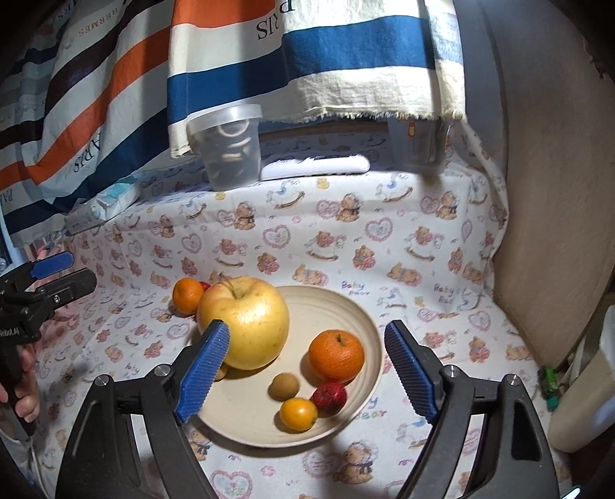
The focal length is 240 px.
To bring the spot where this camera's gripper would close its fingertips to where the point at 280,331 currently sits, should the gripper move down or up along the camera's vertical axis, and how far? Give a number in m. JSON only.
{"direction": "down", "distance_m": 0.026}

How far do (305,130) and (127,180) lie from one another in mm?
363

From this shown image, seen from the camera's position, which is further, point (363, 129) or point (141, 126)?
point (363, 129)

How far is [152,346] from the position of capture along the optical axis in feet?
0.801

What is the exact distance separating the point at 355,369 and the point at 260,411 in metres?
0.090

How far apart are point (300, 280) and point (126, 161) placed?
1.182 ft

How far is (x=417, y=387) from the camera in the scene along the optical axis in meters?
0.071

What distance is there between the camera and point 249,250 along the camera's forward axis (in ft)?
1.031

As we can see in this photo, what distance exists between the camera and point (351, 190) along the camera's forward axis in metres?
0.266

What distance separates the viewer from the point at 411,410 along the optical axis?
150mm

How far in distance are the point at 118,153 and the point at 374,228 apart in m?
0.428

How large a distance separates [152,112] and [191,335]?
1.105 ft

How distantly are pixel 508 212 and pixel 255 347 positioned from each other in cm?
33.6

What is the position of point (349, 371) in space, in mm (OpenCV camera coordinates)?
(34, 91, 174)

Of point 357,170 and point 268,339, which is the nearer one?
point 268,339

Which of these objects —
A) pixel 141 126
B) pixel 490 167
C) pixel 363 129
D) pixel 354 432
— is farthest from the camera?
pixel 363 129

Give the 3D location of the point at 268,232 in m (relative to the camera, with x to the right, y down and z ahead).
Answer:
(-0.050, -0.034, 0.301)

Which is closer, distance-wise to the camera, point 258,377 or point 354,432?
point 354,432

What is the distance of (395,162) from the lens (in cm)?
28.6

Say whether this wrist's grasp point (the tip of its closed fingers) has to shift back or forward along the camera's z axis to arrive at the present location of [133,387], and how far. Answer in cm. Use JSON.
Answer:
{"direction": "back", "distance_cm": 7.4}

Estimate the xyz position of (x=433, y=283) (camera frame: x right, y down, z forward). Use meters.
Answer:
(0.168, 0.032, 0.282)

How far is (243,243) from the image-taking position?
30.9 cm

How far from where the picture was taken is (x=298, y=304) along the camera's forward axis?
0.280 metres

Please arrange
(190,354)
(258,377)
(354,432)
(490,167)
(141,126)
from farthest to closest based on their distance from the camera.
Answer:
1. (141,126)
2. (490,167)
3. (258,377)
4. (354,432)
5. (190,354)

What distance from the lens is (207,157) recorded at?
0.270m

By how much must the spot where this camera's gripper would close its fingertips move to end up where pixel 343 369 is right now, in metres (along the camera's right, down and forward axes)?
(0.027, 0.052, 0.043)

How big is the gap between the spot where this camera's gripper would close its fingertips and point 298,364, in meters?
0.105
